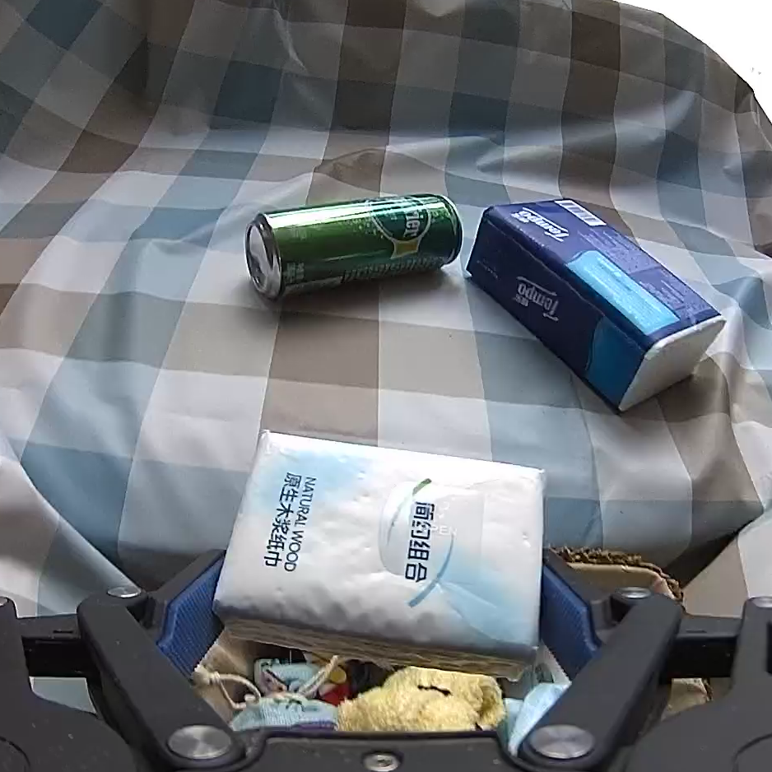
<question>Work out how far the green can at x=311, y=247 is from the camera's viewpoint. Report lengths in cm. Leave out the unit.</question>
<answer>36.4</answer>
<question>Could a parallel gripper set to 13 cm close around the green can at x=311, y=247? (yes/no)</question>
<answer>Yes</answer>
